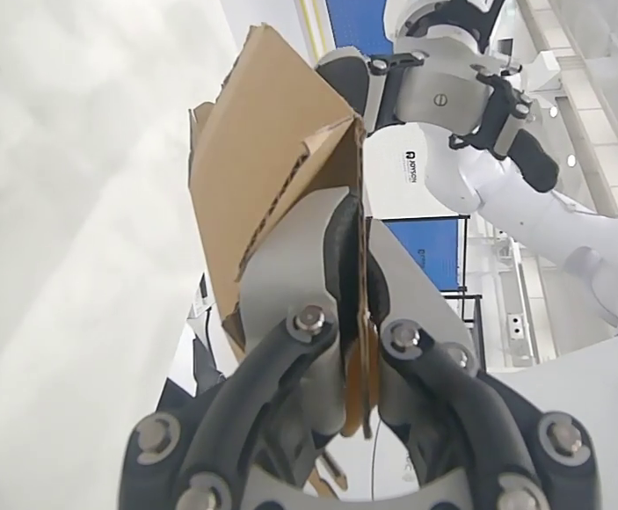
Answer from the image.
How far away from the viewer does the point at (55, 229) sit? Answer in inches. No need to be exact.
I'd say 13 in.

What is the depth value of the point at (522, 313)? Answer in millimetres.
Looks like 5010 mm.

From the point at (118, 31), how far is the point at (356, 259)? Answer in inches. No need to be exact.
Around 15 in, point to point.

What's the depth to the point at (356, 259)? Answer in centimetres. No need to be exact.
I'd say 12 cm.

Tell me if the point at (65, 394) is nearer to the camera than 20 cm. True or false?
False

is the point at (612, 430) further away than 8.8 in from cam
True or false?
True

